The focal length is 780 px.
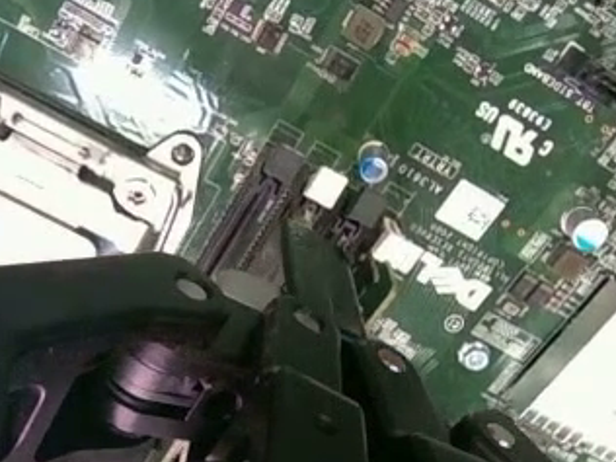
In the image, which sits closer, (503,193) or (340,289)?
(340,289)

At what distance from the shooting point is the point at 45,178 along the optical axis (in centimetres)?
17.7

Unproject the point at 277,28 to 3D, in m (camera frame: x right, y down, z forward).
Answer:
(-0.007, -0.043, 0.172)

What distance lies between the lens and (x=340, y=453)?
0.091 metres

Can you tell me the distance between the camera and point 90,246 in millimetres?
183

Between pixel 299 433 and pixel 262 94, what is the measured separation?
0.102m

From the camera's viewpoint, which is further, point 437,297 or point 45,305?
point 437,297

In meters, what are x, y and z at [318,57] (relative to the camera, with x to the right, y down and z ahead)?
(0.002, -0.038, 0.175)

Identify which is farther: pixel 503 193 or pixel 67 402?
pixel 503 193

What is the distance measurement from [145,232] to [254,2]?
5.8 centimetres

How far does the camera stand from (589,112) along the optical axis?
182 millimetres

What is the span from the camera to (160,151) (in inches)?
7.10

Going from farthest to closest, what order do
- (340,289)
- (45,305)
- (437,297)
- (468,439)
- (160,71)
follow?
1. (437,297)
2. (160,71)
3. (340,289)
4. (468,439)
5. (45,305)

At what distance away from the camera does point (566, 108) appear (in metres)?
0.182

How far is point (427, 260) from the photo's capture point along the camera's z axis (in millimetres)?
196

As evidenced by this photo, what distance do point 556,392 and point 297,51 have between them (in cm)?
10.9

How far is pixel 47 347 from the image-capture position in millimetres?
90

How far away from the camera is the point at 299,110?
17.9 centimetres

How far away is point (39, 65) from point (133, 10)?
0.97 inches

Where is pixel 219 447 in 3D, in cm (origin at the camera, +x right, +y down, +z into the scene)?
(-1.2, 3.0, 10.4)

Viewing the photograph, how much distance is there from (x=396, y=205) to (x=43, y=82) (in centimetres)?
8.7

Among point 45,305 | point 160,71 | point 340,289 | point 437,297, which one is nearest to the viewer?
point 45,305

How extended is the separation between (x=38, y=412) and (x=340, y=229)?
0.308 ft
